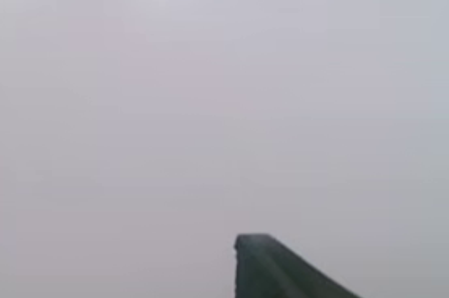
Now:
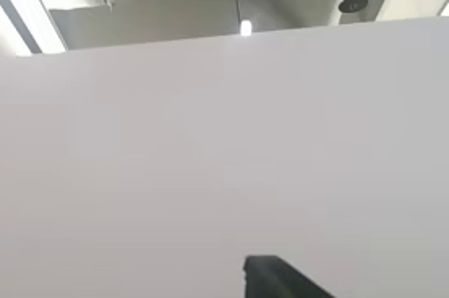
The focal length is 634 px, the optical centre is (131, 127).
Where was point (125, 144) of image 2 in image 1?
[42, 95]
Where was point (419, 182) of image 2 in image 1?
[398, 158]
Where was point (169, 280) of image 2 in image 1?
[93, 272]
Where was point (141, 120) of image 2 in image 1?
[64, 64]
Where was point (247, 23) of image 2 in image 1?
out of view
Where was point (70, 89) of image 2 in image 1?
out of view
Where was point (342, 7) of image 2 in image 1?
out of view
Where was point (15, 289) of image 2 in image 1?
out of view
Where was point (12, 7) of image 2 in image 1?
out of view
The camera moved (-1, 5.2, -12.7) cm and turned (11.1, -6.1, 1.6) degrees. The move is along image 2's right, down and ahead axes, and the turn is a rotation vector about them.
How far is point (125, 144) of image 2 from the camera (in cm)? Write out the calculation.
Same point in image 1: (42, 95)
Lens distortion: small
Corrected for the turn = (42, 95) rotated by (-11.1, 6.1, -1.6) degrees = (111, 220)
Shift in y = 220 - 144 = 76 px
Pixels from centre = 220 - 127 = 93 px
Depth = (focal length * move down - pixels from centre * move ahead) / shift = (634 * 5.2 - 93 * (-12.7)) / 76 = (3296.8 - (-1181.1)) / 76 = 4477.9 / 76 = 58.9 cm
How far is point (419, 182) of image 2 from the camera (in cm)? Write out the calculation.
Same point in image 1: (398, 158)
Lens distortion: small
Corrected for the turn = (398, 158) rotated by (-11.1, 6.1, -1.6) degrees = (494, 280)
Shift in y = 280 - 182 = 98 px
Pixels from centre = 280 - 127 = 153 px
Depth = (focal length * move down - pixels from centre * move ahead) / shift = (634 * 5.2 - 153 * (-12.7)) / 98 = (3296.8 - (-1943.1)) / 98 = 5239.9 / 98 = 53.5 cm
